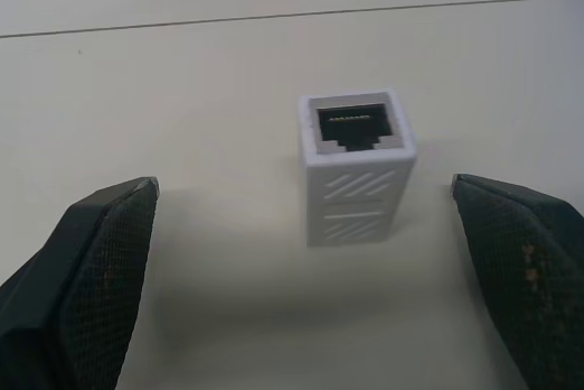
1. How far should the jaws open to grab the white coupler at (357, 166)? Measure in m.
Approx. 0.02 m
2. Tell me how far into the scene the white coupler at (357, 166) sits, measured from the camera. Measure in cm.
Approx. 9 cm
